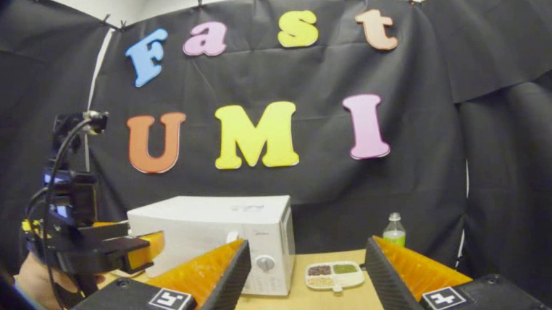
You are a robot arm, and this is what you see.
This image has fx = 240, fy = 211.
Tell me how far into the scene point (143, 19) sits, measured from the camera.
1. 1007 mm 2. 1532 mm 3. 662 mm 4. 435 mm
1
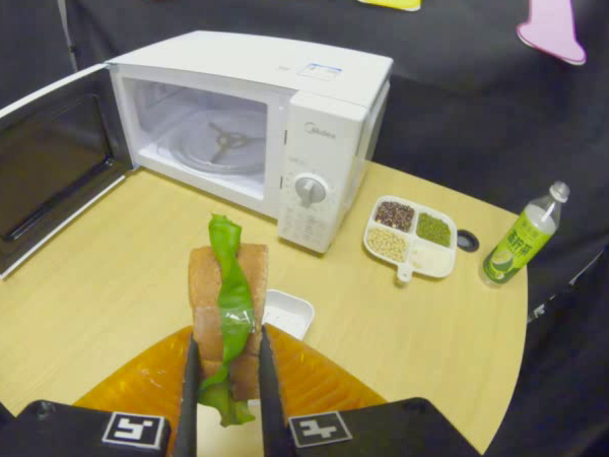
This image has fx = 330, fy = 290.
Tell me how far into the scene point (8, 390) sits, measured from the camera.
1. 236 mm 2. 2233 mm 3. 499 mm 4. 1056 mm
1
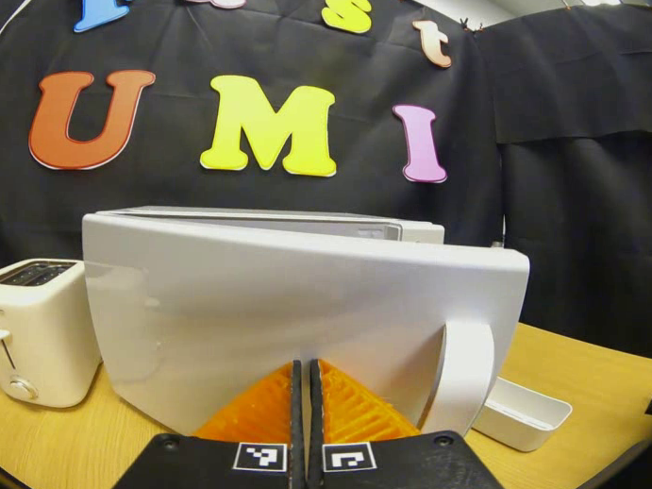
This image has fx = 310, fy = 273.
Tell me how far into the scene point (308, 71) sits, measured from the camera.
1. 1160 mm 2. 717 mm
2
